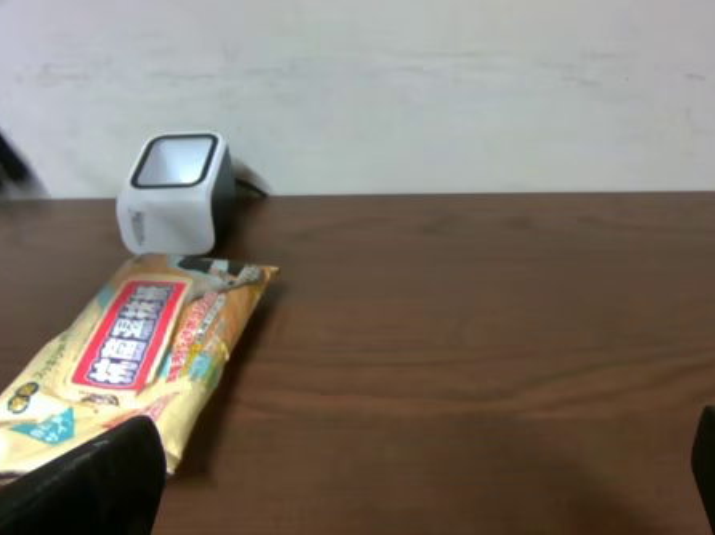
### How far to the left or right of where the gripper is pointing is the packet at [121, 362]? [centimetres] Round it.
18 to the left

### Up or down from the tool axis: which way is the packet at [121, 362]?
down

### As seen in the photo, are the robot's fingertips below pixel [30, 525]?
no

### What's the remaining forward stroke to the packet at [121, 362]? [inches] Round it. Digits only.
7

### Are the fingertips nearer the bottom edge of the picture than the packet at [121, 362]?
yes

